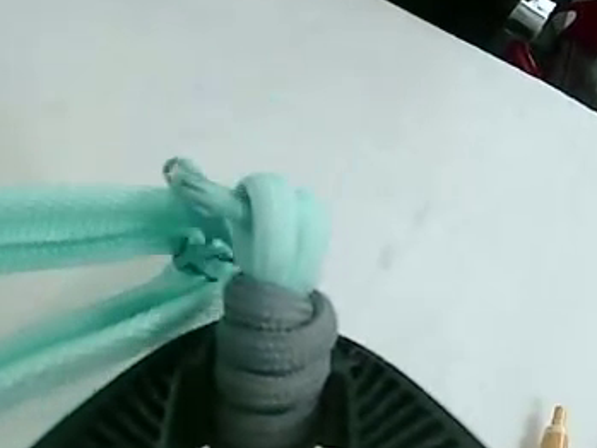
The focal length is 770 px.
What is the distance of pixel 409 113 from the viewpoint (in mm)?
417

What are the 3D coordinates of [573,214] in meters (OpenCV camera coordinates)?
(0.150, -0.005, 0.418)

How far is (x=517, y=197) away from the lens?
0.413 metres

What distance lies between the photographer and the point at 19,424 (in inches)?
11.62

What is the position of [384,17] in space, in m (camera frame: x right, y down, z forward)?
(0.049, -0.118, 0.443)

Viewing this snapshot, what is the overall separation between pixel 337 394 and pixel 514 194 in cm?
31.5

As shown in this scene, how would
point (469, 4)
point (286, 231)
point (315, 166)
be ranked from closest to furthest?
point (286, 231) → point (315, 166) → point (469, 4)

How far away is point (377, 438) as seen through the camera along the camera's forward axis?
4.17 inches

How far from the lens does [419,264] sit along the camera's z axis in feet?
1.240

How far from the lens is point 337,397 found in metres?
0.120

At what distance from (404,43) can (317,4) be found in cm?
5.4

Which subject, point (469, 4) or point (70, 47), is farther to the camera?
point (469, 4)

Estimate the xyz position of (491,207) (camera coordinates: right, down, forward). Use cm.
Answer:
(10.2, -0.9, 40.5)

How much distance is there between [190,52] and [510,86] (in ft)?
0.608

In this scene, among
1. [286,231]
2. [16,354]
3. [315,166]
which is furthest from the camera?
[315,166]

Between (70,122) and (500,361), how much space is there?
0.231 metres

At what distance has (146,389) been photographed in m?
0.116

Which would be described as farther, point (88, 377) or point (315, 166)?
point (315, 166)

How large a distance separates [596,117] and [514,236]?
0.353 ft

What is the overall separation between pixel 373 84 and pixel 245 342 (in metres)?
0.319

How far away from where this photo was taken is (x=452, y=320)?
369 millimetres

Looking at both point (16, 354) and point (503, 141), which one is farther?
point (503, 141)

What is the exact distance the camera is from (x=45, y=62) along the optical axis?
0.369 meters
